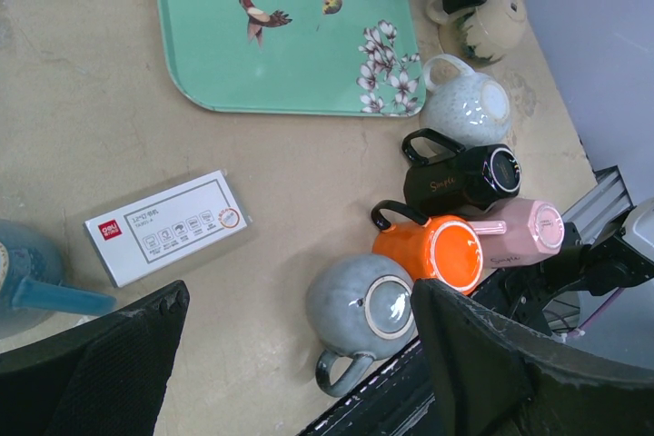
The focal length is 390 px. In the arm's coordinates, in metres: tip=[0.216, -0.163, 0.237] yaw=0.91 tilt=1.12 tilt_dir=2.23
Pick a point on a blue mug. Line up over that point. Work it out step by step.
Blue mug: pixel (3, 291)
Going straight down, the gripper lands at: (201, 301)
Error right in the image ≈ -0.120 m
Error up in the image ≈ 0.001 m
Image right, in the arm's axes = (cos(yaw), sin(yaw)) = (cos(0.91), sin(0.91)) = (0.614, 0.790)
Image up, in the arm's axes = (-sin(yaw), cos(yaw)) = (-0.790, 0.614)
Move = error right · image right + error up · image up = -0.120 · (0.614, 0.790) + 0.001 · (-0.790, 0.614) = (-0.074, -0.094) m
New position = tip + move = (0.216, -0.163) + (-0.074, -0.094) = (0.142, -0.257) m
Length of the move = √((-0.074)² + (-0.094)²) = 0.120 m
Lined up before the move (within 0.02 m)? 0.120 ≥ 0.02, so no
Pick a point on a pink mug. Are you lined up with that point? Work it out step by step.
Pink mug: pixel (530, 242)
Going straight down, the gripper lands at: (201, 301)
Error right in the image ≈ 0.311 m
Error up in the image ≈ 0.062 m
Image right, in the arm's axes = (cos(yaw), sin(yaw)) = (cos(0.91), sin(0.91)) = (0.614, 0.790)
Image up, in the arm's axes = (-sin(yaw), cos(yaw)) = (-0.790, 0.614)
Move = error right · image right + error up · image up = 0.311 · (0.614, 0.790) + 0.062 · (-0.790, 0.614) = (0.142, 0.284) m
New position = tip + move = (0.216, -0.163) + (0.142, 0.284) = (0.358, 0.121) m
Length of the move = √(0.142² + 0.284²) = 0.318 m
Lined up (within 0.02 m)? 0.318 ≥ 0.02, so no
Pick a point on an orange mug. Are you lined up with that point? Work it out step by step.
Orange mug: pixel (431, 244)
Going straight down, the gripper lands at: (201, 301)
Error right in the image ≈ 0.191 m
Error up in the image ≈ 0.053 m
Image right, in the arm's axes = (cos(yaw), sin(yaw)) = (cos(0.91), sin(0.91)) = (0.614, 0.790)
Image up, in the arm's axes = (-sin(yaw), cos(yaw)) = (-0.790, 0.614)
Move = error right · image right + error up · image up = 0.191 · (0.614, 0.790) + 0.053 · (-0.790, 0.614) = (0.075, 0.183) m
New position = tip + move = (0.216, -0.163) + (0.075, 0.183) = (0.291, 0.020) m
Length of the move = √(0.075² + 0.183²) = 0.198 m
Lined up (within 0.02 m)? 0.198 ≥ 0.02, so no
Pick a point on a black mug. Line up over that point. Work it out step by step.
Black mug: pixel (462, 179)
Going straight down, the gripper lands at: (201, 301)
Error right in the image ≈ 0.236 m
Error up in the image ≈ 0.124 m
Image right, in the arm's axes = (cos(yaw), sin(yaw)) = (cos(0.91), sin(0.91)) = (0.614, 0.790)
Image up, in the arm's axes = (-sin(yaw), cos(yaw)) = (-0.790, 0.614)
Move = error right · image right + error up · image up = 0.236 · (0.614, 0.790) + 0.124 · (-0.790, 0.614) = (0.047, 0.263) m
New position = tip + move = (0.216, -0.163) + (0.047, 0.263) = (0.263, 0.100) m
Length of the move = √(0.047² + 0.263²) = 0.267 m
Lined up before the move (within 0.02 m)? 0.267 ≥ 0.02, so no
